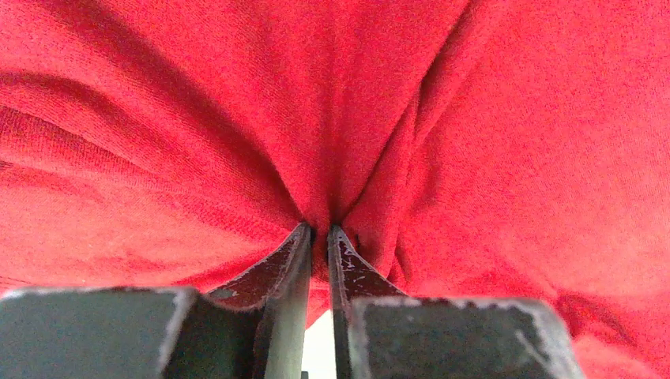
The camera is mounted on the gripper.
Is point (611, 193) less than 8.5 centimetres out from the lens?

No.

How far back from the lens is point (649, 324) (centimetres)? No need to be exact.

22

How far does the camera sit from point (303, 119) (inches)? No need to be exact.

5

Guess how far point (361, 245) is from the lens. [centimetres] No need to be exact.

15

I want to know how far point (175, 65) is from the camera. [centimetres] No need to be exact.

11

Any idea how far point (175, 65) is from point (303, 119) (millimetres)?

45

